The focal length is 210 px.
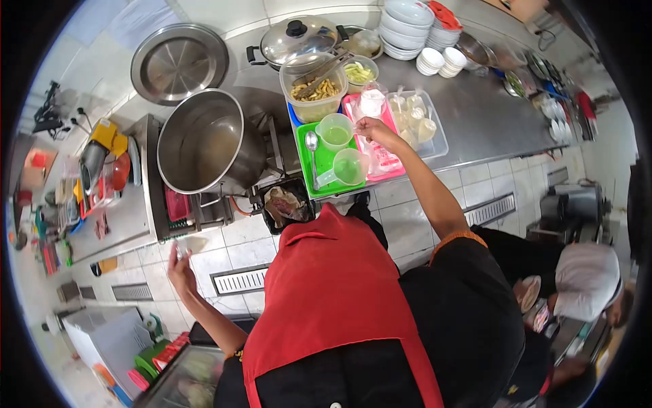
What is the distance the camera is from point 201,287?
1.564m

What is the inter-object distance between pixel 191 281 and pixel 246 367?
36.5 centimetres

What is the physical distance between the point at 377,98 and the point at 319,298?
0.536 metres

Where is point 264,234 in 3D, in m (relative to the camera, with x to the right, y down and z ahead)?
(-0.479, 0.170, 1.548)

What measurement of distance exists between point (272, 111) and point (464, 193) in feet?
5.374

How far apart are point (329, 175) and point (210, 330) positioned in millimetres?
512

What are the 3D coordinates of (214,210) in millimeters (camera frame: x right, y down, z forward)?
(-799, -15, 1334)

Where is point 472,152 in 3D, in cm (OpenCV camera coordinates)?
(58.3, -23.9, 66.5)

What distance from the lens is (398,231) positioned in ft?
5.111

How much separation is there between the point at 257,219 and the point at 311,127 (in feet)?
3.541

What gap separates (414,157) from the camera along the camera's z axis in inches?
17.36

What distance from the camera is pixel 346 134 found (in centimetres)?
60.6

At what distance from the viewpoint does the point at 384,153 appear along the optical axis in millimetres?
610

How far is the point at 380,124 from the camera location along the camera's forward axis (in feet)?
1.580

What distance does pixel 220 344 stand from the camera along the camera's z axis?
0.398 m

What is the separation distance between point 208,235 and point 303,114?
4.585ft

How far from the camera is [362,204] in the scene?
1.361 metres

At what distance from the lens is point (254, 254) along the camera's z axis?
1.532m

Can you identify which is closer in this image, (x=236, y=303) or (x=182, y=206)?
(x=182, y=206)
